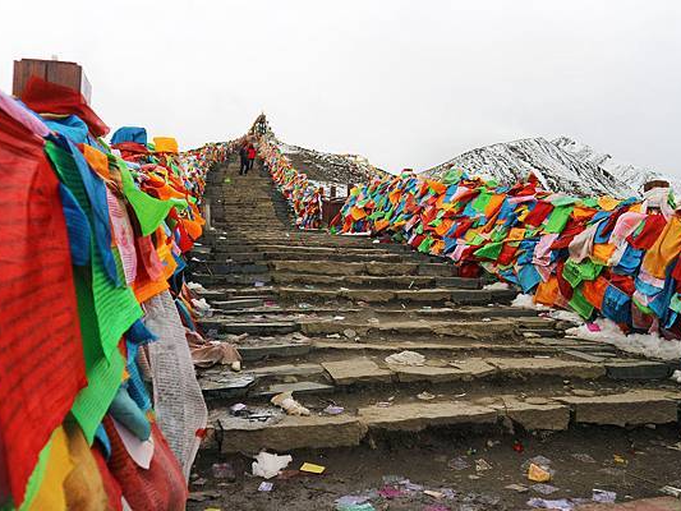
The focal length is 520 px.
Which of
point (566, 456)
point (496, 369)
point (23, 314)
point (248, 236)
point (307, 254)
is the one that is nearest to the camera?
point (23, 314)

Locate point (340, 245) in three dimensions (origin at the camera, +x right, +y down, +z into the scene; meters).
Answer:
(0.00, -0.16, 8.42)

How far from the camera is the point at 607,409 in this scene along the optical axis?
361 cm

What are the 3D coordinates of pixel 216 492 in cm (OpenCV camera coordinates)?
(-63, 120, 261)

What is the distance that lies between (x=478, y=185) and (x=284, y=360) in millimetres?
4882

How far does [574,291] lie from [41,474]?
5.52 metres

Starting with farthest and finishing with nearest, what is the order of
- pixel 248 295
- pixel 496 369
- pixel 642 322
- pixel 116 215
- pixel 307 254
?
pixel 307 254, pixel 248 295, pixel 642 322, pixel 496 369, pixel 116 215

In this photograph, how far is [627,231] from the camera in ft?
15.9

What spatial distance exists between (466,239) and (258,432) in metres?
4.96

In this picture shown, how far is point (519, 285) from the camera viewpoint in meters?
6.38

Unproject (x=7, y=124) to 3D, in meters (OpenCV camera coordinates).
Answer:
(-0.72, -0.28, 1.12)

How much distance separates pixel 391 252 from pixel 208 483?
19.2 feet

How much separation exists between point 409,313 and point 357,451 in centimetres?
263

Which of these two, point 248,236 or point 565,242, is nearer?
point 565,242

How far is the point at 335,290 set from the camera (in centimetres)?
604

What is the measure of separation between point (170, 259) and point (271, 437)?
126 centimetres

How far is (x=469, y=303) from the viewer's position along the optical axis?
6174 mm

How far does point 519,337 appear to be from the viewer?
201 inches

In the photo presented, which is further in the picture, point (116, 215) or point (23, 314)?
point (116, 215)

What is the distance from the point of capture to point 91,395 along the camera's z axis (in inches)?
54.9

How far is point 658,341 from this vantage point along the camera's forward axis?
4.64 meters

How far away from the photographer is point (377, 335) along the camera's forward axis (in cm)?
486

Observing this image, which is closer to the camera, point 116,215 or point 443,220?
point 116,215
